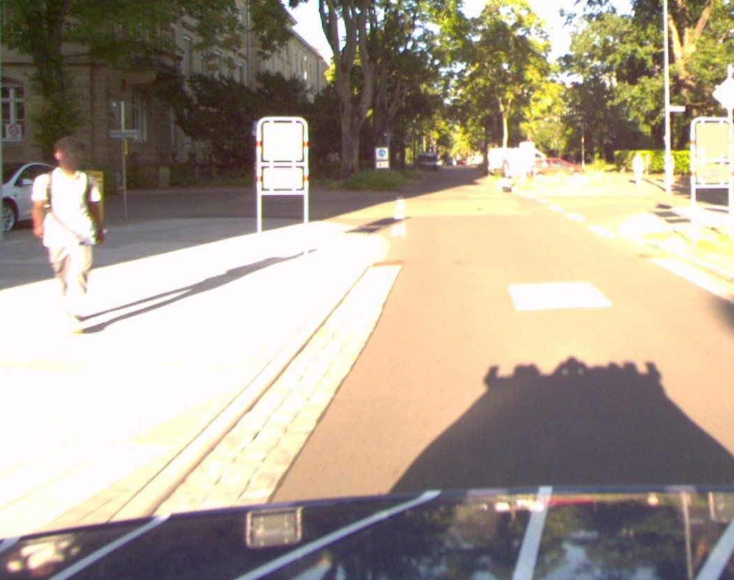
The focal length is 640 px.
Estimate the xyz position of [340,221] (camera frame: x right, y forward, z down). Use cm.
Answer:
(-53, 1787, -183)

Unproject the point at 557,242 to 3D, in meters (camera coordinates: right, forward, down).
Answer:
(3.89, 12.59, -0.89)

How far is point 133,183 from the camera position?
34882 millimetres

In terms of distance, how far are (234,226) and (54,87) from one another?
14539 mm

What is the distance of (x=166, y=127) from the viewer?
39.3m

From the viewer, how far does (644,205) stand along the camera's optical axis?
19.6m

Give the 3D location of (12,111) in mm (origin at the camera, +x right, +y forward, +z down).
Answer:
(-18382, 40236, -10122)

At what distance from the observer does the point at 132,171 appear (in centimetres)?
3493

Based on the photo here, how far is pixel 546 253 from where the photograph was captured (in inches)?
447

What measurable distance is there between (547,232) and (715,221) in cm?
431

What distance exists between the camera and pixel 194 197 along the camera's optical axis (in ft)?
97.5

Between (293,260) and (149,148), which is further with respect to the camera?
(149,148)

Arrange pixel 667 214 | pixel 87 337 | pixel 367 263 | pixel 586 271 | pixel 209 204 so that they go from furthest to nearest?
1. pixel 209 204
2. pixel 667 214
3. pixel 367 263
4. pixel 586 271
5. pixel 87 337

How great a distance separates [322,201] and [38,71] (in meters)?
15.4

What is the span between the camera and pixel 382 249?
1273cm

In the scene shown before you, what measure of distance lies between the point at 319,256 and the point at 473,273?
3.27 m

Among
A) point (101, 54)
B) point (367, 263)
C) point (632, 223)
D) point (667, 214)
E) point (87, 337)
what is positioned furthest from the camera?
point (101, 54)

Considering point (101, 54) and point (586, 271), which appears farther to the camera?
point (101, 54)

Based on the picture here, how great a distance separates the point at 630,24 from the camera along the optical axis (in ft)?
112

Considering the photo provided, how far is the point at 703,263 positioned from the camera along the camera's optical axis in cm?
915

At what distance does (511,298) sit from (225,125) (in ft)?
97.0

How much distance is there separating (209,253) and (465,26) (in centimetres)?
3061

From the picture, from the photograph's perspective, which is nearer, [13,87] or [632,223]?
[632,223]
